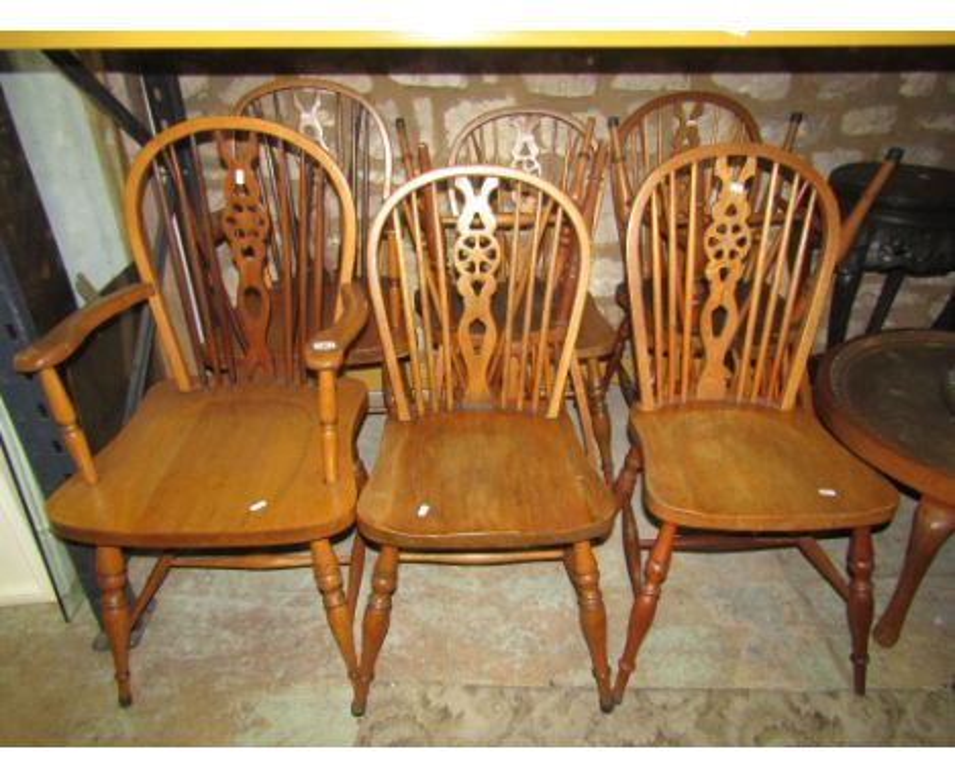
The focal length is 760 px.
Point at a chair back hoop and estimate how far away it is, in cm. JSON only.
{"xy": [239, 246], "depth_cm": 135.4}
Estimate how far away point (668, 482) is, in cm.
121.2
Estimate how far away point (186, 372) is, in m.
1.407
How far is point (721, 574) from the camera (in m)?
1.550
